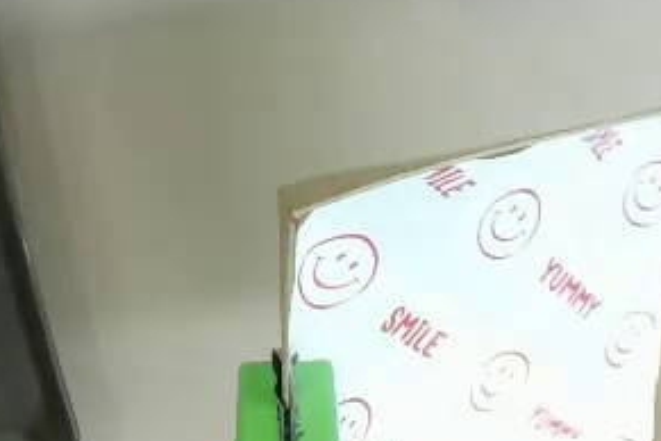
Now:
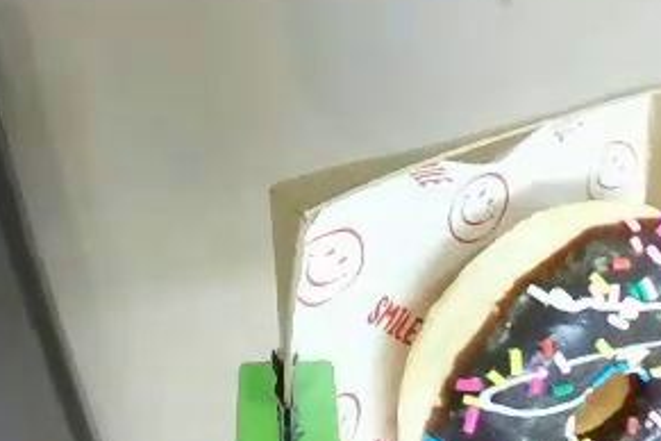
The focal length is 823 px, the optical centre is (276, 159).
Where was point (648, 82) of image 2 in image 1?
[638, 27]
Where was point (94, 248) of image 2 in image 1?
[65, 158]
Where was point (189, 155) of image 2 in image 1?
[165, 66]
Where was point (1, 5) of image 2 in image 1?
out of view
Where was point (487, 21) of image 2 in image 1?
out of view
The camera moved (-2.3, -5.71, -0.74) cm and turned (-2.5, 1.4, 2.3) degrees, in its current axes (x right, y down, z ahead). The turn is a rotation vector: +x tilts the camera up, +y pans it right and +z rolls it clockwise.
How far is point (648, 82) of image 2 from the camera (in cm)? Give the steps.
Same point in image 1: (638, 27)
Lens distortion: too large to triangulate
Depth ≈ 43.9 cm
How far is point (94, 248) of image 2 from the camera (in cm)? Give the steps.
Same point in image 1: (65, 158)
Lens distortion: small
Corrected for the turn = (65, 158) rotated by (2.5, -1.4, -2.3) degrees = (43, 131)
Shift in y = 131 − 248 = -117 px
Pixels from centre = 131 − 159 = -28 px
Depth = (focal length × move down − pixels from centre × move ahead) / shift = (823 × (-5.71) − (-28) × (-0.74)) / (-117) = (-4699.33 − 20.72) / (-117) = -4720.05 / (-117) = 40.3 cm
